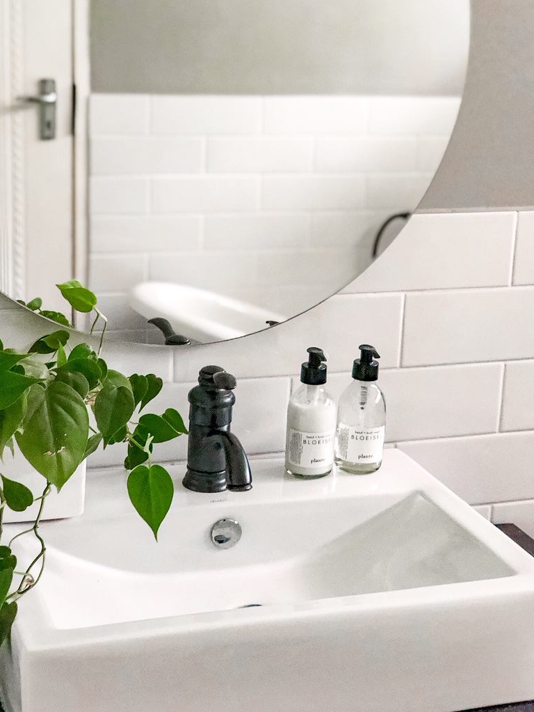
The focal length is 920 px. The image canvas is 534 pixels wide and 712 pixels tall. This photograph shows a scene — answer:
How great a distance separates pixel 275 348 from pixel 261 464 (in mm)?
157

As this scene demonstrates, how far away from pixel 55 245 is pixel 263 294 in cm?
27

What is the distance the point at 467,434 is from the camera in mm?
1349

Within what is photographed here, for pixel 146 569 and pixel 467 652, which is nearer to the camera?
pixel 467 652

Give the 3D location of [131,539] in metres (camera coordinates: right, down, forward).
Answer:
(-0.16, 0.22, 1.08)

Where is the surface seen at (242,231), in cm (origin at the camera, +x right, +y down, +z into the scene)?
(-3, -16, 115)

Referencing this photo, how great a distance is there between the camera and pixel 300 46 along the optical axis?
1.12 m

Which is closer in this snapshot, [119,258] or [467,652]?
[467,652]

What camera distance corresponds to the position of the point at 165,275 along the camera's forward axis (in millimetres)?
1126

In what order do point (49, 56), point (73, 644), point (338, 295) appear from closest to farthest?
1. point (73, 644)
2. point (49, 56)
3. point (338, 295)

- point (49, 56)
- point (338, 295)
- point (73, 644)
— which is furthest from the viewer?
point (338, 295)

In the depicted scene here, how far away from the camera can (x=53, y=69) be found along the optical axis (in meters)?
1.03

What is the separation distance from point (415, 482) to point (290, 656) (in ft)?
1.29

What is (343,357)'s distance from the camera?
1260 mm

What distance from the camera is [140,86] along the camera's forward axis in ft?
3.47

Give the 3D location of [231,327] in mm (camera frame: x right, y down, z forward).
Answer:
(-45, -36, 1185)

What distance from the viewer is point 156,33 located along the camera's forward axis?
3.44 feet

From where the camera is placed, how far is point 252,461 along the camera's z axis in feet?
4.08

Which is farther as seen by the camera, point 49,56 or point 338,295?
point 338,295

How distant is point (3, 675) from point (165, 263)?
50 centimetres

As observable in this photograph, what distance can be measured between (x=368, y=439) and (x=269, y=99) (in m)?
0.44

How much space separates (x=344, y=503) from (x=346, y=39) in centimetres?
57

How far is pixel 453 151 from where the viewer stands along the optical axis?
124cm
